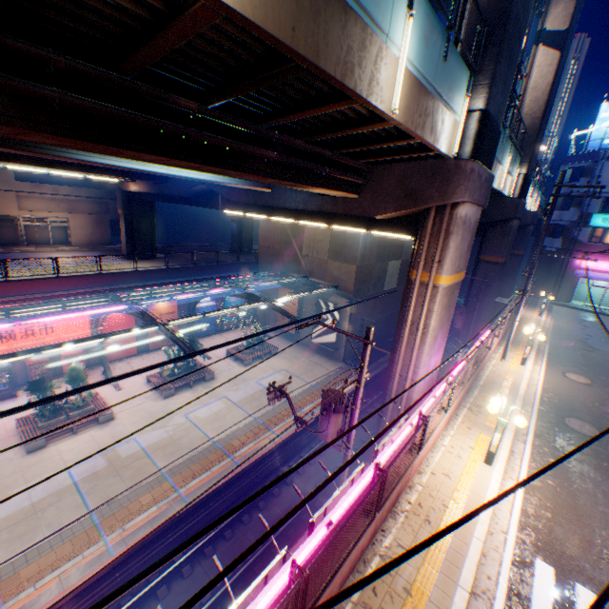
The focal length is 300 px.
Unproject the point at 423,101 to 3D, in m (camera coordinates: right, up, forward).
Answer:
(3.22, 5.47, 8.20)

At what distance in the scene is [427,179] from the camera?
1128cm

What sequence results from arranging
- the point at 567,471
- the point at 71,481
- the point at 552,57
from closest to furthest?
the point at 567,471, the point at 71,481, the point at 552,57

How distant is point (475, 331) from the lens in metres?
24.4

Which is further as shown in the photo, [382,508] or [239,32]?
[382,508]

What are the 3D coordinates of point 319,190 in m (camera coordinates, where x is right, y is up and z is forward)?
(0.60, 4.64, 12.42)

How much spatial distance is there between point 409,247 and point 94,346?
30.7 m

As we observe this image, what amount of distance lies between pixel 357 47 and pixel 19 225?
42.4 meters

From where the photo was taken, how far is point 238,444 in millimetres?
17328

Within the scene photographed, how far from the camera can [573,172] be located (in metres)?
33.9

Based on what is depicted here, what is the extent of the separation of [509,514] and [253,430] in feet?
44.6

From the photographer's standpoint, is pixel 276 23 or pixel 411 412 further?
pixel 411 412

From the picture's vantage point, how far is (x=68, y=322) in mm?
20875

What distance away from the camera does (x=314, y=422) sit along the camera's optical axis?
20625mm

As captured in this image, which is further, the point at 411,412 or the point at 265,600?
the point at 411,412

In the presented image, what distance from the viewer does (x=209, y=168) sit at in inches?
324

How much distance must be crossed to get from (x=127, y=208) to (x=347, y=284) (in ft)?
76.1

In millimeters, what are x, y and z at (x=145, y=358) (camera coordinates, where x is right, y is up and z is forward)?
(-13233, -4464, 25281)

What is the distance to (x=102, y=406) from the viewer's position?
720 inches

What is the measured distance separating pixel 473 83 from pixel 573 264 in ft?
110

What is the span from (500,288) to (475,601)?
3486cm

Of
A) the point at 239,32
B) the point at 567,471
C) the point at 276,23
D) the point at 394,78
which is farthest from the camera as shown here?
the point at 567,471

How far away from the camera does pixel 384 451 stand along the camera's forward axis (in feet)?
30.7
